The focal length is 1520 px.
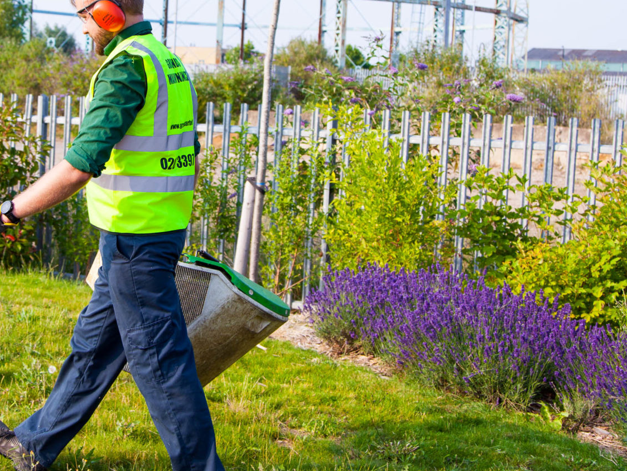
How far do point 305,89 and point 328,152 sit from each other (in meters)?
2.69

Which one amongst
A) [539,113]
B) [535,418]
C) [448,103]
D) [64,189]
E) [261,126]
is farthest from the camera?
[539,113]

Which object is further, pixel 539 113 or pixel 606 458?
pixel 539 113

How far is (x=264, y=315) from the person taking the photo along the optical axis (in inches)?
212

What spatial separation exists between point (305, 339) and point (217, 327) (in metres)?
5.52

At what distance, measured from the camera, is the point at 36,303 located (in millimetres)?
10981

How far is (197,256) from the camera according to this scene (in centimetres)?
565

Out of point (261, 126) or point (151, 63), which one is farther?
point (261, 126)

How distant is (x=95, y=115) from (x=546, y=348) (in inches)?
162

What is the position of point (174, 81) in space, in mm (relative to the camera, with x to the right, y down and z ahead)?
(-455, -506, 4978)

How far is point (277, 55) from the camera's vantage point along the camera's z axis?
5267 centimetres

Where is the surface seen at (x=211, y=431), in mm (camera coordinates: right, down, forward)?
(-334, 638, 4945)

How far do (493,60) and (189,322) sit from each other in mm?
28257

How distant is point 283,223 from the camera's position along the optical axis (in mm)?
12201

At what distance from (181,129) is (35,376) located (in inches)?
108

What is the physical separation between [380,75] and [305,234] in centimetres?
256

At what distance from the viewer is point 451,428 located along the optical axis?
7.28 m

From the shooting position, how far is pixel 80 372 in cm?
548

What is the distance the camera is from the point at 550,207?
9717 millimetres

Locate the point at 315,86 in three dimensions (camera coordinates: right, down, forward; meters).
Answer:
(0.02, -1.50, 15.32)

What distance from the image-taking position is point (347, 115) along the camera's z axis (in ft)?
38.3

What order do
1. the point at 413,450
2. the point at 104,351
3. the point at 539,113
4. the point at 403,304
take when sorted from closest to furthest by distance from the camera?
the point at 104,351 < the point at 413,450 < the point at 403,304 < the point at 539,113

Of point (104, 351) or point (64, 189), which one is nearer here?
point (64, 189)
